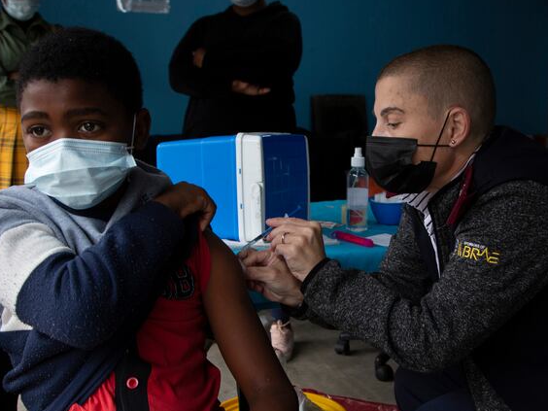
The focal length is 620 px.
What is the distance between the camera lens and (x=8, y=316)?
105 cm

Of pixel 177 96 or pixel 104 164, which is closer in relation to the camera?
pixel 104 164

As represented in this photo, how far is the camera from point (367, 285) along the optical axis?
125cm

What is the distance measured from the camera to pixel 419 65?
4.39 feet

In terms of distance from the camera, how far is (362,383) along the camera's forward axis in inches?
116

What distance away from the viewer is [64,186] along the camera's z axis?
1067 mm

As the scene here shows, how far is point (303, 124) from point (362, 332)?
5299mm

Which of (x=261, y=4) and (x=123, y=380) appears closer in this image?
(x=123, y=380)

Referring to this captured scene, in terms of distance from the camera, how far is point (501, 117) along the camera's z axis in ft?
25.7

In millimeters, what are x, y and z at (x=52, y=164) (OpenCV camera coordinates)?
(-368, -68, 1052)

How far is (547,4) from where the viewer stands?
7.85m

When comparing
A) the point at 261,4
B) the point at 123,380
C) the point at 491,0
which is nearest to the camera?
the point at 123,380

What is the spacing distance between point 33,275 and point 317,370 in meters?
2.30

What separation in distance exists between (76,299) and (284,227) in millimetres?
571

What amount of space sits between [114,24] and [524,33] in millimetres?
5034

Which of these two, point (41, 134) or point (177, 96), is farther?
point (177, 96)

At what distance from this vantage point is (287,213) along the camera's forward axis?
81.6 inches

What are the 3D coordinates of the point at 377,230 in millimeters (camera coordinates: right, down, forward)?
(363, 89, 2181)

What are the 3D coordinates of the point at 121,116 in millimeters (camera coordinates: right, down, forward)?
(-276, -162, 1145)

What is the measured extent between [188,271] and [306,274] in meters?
0.29

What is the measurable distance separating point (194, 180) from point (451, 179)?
103 centimetres

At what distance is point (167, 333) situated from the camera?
1.10 metres

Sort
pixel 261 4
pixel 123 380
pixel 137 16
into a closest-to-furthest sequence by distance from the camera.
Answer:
pixel 123 380 → pixel 261 4 → pixel 137 16
